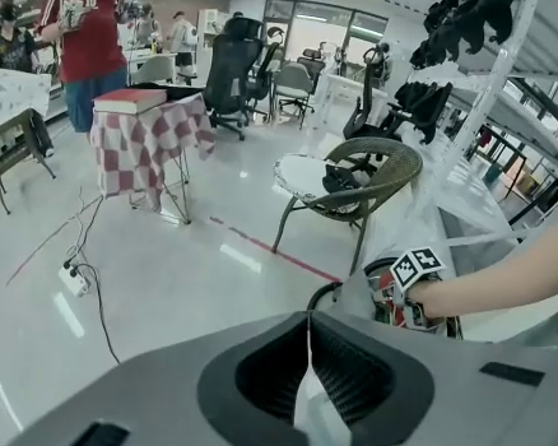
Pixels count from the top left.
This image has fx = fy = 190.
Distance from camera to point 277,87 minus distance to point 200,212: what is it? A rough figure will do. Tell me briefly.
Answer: 0.88 m behind.
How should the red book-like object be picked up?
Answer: Grip it firmly by its edges and keep it level, without pulling the cloth under it.
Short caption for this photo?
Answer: Gripper view of a busy workshop
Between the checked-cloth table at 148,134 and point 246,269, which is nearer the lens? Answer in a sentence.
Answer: It looks like the checked-cloth table at 148,134 is nearer.
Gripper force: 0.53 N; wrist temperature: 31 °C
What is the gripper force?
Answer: 0.53 N
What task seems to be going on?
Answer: Someone seems to be moving a hand-held gripper around a workshop, though the exact task isn't clear.
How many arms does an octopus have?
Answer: An octopus has eight arms.
